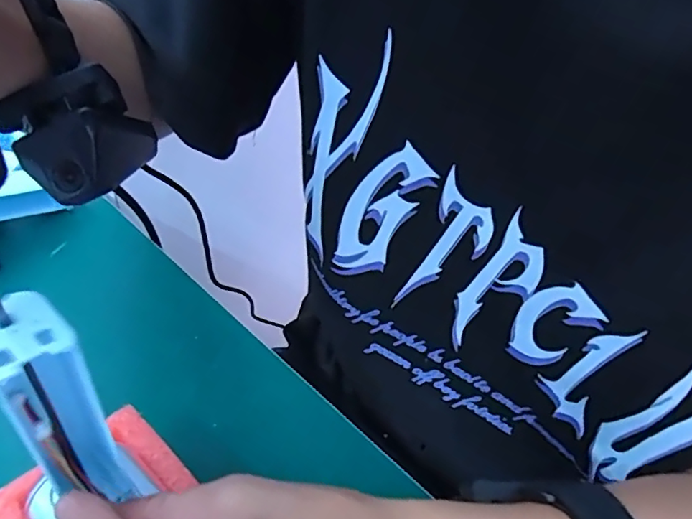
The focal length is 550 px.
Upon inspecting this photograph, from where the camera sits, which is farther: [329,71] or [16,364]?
[329,71]

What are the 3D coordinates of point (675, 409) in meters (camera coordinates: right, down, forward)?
(0.123, 0.059, 0.222)

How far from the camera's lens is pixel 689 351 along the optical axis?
8.39 inches

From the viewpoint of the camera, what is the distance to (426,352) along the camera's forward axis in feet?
0.99

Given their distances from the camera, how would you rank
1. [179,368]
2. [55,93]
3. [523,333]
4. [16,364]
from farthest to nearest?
[179,368] > [523,333] > [55,93] > [16,364]

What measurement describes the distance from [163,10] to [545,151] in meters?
0.19

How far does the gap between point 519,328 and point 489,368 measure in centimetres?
3.0

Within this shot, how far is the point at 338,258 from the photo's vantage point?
29.4cm

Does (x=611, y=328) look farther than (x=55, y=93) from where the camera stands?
Yes

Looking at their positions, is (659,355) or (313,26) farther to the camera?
(313,26)

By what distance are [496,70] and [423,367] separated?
0.15m

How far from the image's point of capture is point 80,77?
199 mm

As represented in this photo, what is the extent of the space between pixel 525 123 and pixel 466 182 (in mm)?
37

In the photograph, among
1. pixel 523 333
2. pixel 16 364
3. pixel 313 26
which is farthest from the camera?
pixel 523 333

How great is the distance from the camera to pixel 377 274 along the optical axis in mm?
291

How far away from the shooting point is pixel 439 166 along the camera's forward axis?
256 millimetres

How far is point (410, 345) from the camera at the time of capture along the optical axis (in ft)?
0.99

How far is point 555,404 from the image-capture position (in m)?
0.27

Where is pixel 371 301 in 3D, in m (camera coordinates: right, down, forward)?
(0.012, 0.024, 0.299)

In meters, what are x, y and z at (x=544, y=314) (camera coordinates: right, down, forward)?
(0.088, 0.026, 0.262)

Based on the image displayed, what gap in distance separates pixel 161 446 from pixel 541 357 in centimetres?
18.5

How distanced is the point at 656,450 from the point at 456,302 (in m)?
0.10

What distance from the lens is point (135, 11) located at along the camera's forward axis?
0.29 meters
